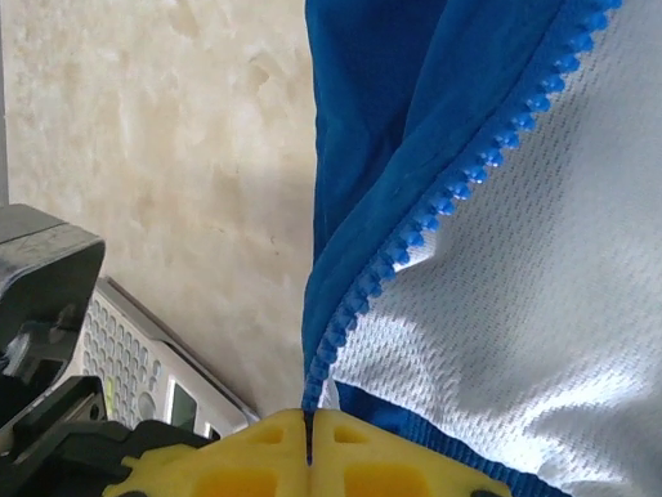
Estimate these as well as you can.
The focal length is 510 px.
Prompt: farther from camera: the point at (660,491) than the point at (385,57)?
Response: Nope.

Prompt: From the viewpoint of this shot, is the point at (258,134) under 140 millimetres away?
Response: Nope.

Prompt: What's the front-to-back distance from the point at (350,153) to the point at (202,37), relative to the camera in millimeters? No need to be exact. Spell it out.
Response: Ninety millimetres.

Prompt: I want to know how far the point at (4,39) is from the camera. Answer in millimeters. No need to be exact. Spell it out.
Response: Four hundred thirty-five millimetres.

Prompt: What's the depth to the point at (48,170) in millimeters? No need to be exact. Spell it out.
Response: Three hundred ninety millimetres.

